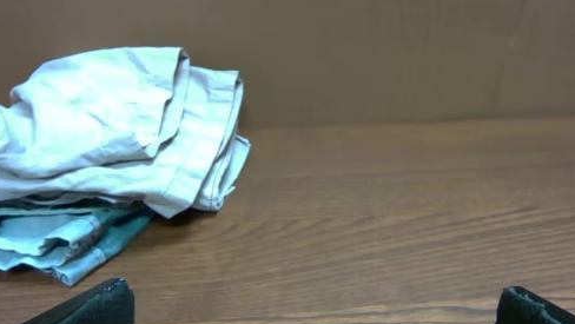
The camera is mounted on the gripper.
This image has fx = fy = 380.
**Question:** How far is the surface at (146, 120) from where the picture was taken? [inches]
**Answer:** Estimated at 16.8 inches.

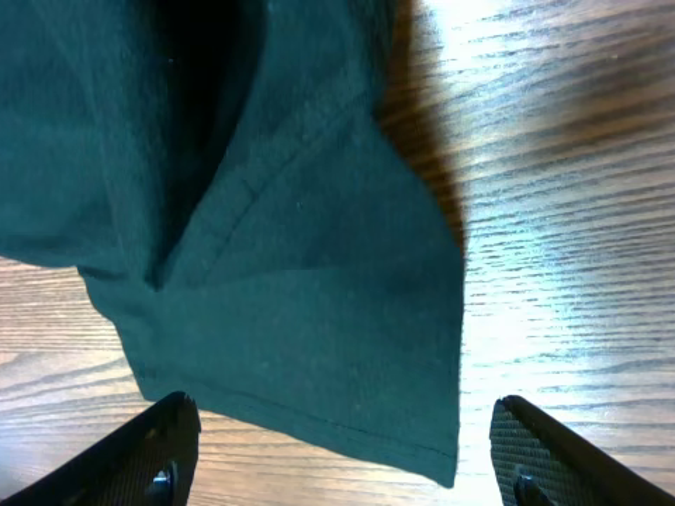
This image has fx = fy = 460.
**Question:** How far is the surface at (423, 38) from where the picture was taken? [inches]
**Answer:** Estimated at 4.7 inches.

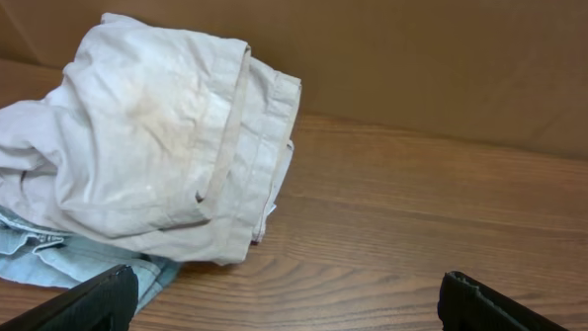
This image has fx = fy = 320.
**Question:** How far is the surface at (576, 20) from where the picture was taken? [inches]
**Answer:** Estimated at 14.8 inches.

